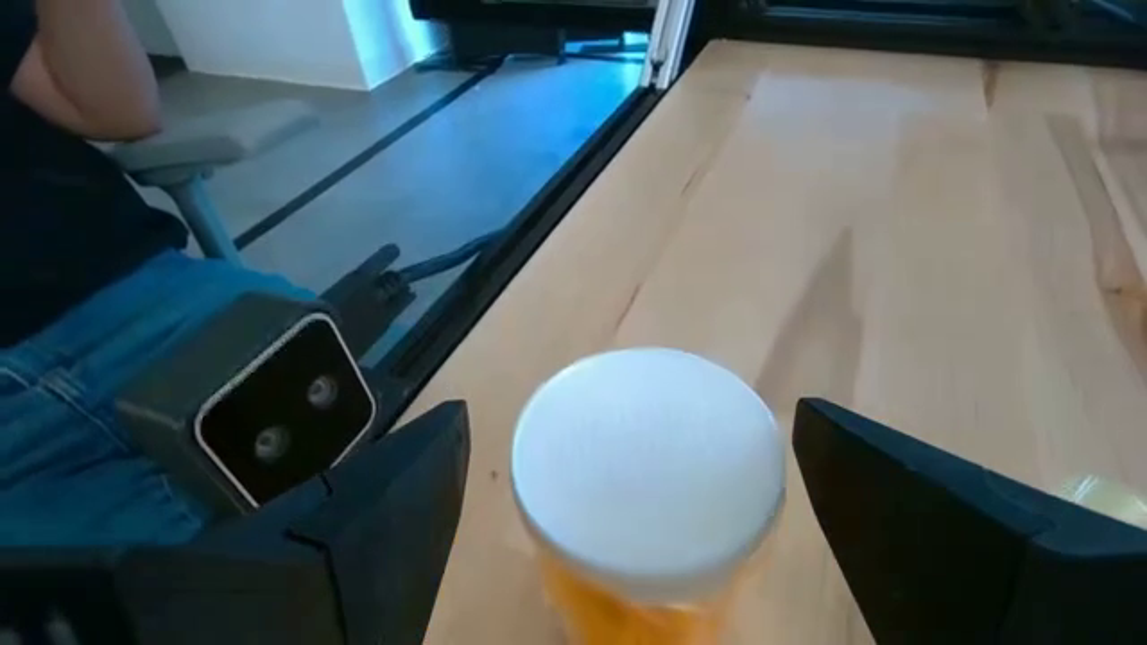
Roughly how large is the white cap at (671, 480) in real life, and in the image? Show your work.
Physical span ≈ 4.4 cm
Edge pixels: (531, 400), (765, 533)
Span in pixels = sqrt((765 - 531)^2 + (533 - 400)^2) = 269 px
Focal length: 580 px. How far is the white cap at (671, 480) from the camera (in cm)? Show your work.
Distance = focal length * physical span / span in pixels = 580 * 4.4 / 269 = 9.5 cm
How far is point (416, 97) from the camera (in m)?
2.55
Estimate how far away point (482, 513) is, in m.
0.16
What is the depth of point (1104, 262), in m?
0.22
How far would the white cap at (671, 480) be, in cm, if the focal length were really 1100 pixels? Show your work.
Distance = focal length * physical span / span in pixels = 1100 * 4.4 / 269 = 18.0 cm
